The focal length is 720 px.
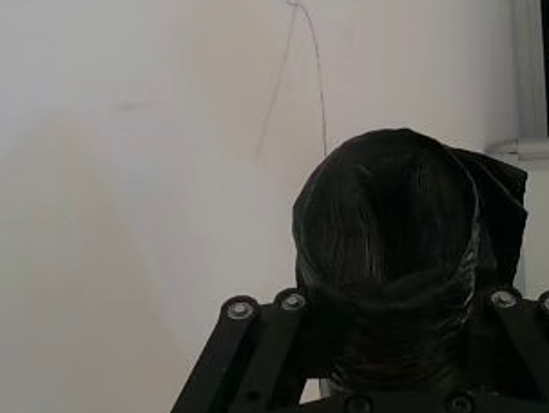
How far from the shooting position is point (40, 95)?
8.78 inches

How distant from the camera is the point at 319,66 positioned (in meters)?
0.415

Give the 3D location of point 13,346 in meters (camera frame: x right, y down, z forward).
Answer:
(-0.074, 0.040, 0.217)

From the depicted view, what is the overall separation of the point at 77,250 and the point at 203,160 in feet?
0.265

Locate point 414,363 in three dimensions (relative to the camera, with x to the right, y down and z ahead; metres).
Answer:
(0.031, 0.034, 0.155)

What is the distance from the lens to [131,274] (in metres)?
0.265

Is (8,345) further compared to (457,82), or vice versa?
(457,82)

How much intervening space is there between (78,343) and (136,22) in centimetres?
11.2

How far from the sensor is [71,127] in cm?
23.5

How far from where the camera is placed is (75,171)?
23.8cm

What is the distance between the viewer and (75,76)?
0.236m

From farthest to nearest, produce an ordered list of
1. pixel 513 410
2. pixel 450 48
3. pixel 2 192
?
pixel 450 48 → pixel 2 192 → pixel 513 410

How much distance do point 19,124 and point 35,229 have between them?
31mm

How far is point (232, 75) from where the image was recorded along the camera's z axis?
0.324m

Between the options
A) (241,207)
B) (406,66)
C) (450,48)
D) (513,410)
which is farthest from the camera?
(450,48)

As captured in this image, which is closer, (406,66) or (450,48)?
(406,66)

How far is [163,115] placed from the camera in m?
0.278

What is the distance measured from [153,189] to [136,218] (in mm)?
14

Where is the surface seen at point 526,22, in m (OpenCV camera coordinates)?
(0.449, -0.329, 1.216)

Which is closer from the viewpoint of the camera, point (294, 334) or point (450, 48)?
point (294, 334)

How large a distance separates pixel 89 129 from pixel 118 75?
0.96 inches

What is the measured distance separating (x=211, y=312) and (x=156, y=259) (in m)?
0.047

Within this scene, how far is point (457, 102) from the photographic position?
754 mm
